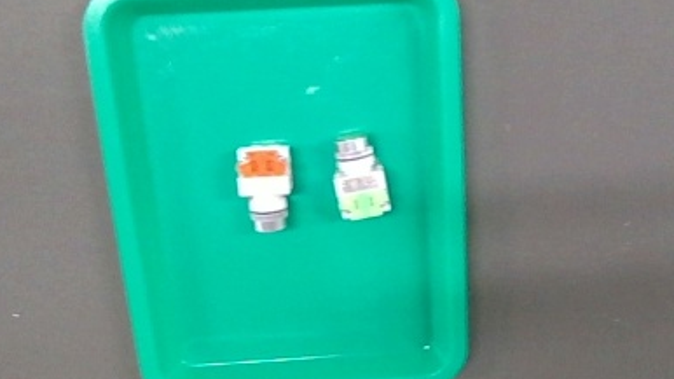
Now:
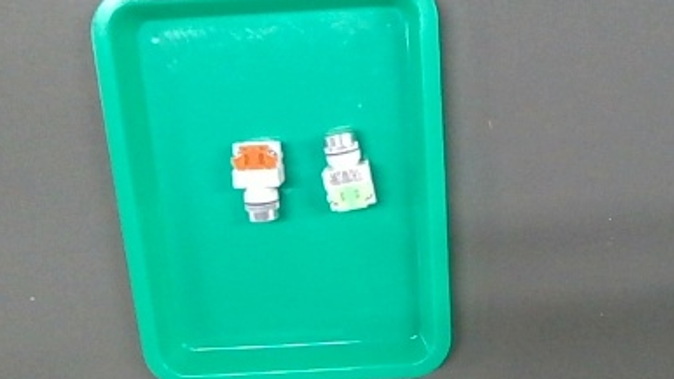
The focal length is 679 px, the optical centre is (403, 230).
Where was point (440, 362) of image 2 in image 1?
[455, 373]
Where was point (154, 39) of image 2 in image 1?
[151, 35]
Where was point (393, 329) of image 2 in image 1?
[405, 339]
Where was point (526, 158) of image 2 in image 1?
[543, 162]
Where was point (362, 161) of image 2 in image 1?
[376, 167]
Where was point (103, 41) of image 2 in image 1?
[96, 37]
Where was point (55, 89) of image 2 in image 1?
[40, 90]
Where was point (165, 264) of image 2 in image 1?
[163, 276]
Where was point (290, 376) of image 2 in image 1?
out of view
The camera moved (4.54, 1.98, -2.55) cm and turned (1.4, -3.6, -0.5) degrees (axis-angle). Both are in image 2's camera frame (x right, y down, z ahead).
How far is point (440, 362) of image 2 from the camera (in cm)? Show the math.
In image 1: (455, 373)
Lens distortion: small
With the camera's turn undone = (455, 373) rotated by (-1.4, 3.6, 0.5) degrees = (497, 392)
Parallax in x = 497 - 440 = 57 px
Pixels from centre = 497 - 403 = 94 px
Depth = (focal length * move right - pixels from centre * move ahead) / parallax = (679 * 4.54 - 94 * (-2.55)) / 57 = (3082.66 - (-239.7)) / 57 = 3322.36 / 57 = 58.3 cm
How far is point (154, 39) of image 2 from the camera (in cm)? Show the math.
In image 1: (151, 35)
Lens distortion: small
With the camera's turn undone = (151, 35) rotated by (-1.4, 3.6, 0.5) degrees = (202, 55)
Parallax in x = 202 - 154 = 48 px
Pixels from centre = 202 - 403 = -201 px
Depth = (focal length * move right - pixels from centre * move ahead) / parallax = (679 * 4.54 - (-201) * (-2.55)) / 48 = (3082.66 - 512.55) / 48 = 2570.11 / 48 = 53.5 cm
